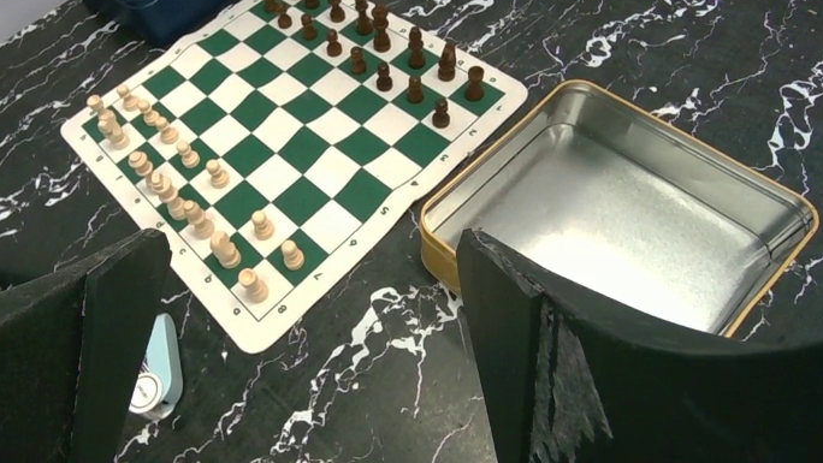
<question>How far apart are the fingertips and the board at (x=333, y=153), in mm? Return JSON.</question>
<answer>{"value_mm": 317}</answer>
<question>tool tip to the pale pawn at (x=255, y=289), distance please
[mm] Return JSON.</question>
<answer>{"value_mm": 250}</answer>
